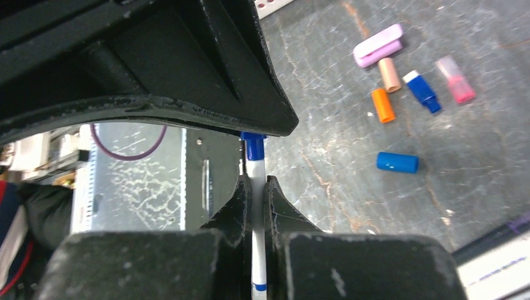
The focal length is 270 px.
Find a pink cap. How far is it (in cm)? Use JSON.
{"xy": [460, 90], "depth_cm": 20.8}
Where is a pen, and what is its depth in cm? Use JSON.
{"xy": [252, 139], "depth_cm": 13.4}
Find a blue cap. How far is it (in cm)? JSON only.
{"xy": [392, 162], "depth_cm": 22.9}
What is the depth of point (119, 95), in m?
0.074
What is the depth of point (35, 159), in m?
0.776
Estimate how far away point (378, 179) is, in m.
0.247
